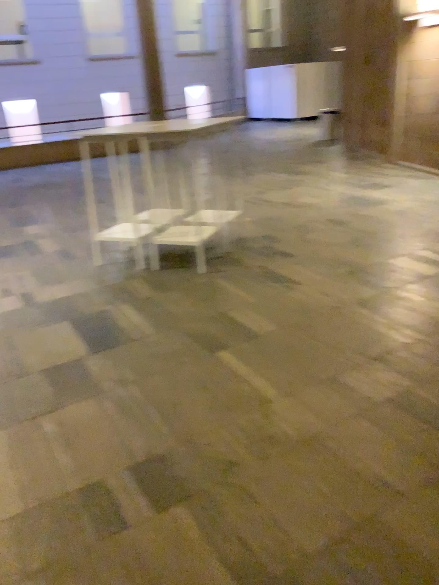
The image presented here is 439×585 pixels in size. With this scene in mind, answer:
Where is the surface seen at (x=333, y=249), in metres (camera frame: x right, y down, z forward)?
(1.06, -0.34, 4.46)

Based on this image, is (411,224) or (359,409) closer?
(359,409)

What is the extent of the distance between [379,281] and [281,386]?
5.27 feet

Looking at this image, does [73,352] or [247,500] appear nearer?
[247,500]

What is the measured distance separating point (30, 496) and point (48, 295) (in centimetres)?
223

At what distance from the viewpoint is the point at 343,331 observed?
306 cm

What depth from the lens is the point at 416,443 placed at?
209 cm

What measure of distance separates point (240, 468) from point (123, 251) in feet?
10.6

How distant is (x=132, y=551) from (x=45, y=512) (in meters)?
0.42

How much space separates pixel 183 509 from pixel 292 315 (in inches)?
68.0

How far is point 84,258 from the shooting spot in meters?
4.82

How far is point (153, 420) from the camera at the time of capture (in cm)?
236

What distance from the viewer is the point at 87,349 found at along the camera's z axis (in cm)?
306

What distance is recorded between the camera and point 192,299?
369cm

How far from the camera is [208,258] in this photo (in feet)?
14.8

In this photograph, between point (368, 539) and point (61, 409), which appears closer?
point (368, 539)

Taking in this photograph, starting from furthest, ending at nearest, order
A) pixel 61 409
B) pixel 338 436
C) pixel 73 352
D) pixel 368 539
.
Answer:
1. pixel 73 352
2. pixel 61 409
3. pixel 338 436
4. pixel 368 539

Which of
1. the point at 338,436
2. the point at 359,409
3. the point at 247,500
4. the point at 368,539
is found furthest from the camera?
the point at 359,409

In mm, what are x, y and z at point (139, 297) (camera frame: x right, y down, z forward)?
(-615, 86, 3793)

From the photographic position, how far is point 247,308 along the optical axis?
347 centimetres

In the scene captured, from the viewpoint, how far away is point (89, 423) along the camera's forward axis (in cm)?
237

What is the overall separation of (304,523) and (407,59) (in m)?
2.16

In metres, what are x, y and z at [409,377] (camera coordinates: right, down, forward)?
(1.00, 0.48, 2.55)
